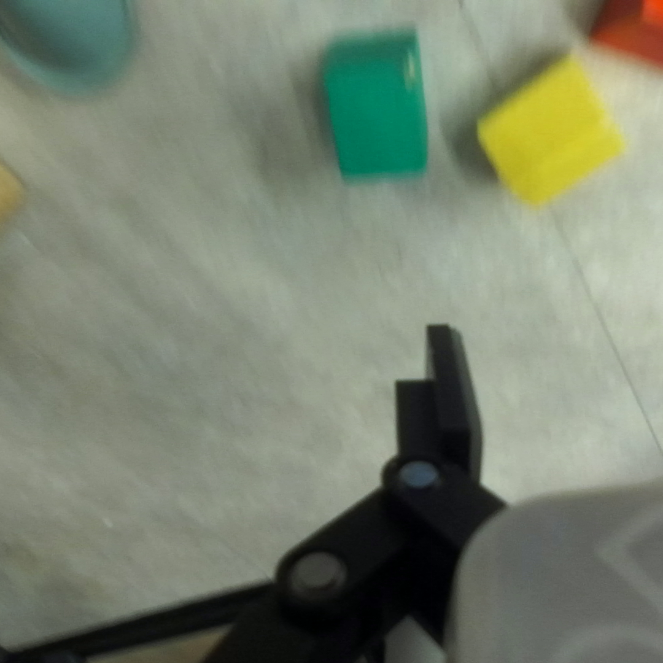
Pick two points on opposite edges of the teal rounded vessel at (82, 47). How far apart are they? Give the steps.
True size ≈ 4.5 cm
Edge pixels: (7, 47), (133, 47)
Apparent size = 133 − 7 = 126 px
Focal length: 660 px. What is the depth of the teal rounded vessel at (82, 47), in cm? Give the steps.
Distance from the camera = focal length × true size ÷ apparent size = 660 × 4.5 ÷ 126 = 23.6 cm
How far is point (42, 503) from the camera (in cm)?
45.3
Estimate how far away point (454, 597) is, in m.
0.075
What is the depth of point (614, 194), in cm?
27.8
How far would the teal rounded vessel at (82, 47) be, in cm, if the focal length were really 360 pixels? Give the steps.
Distance from the camera = focal length × true size ÷ apparent size = 360 × 4.5 ÷ 126 = 12.9 cm
